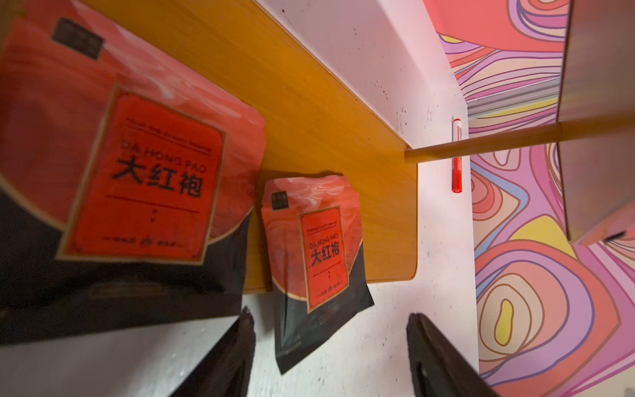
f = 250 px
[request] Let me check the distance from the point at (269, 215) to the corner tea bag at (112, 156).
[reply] ~2.5 in
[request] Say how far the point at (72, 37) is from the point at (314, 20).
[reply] ~5.7 in
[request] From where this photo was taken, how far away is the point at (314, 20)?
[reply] ~6.9 in
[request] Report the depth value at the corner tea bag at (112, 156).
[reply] ~3.1 in
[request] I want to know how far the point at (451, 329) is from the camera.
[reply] ~14.7 in
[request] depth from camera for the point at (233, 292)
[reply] ~4.1 in
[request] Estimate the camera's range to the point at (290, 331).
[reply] ~5.0 in
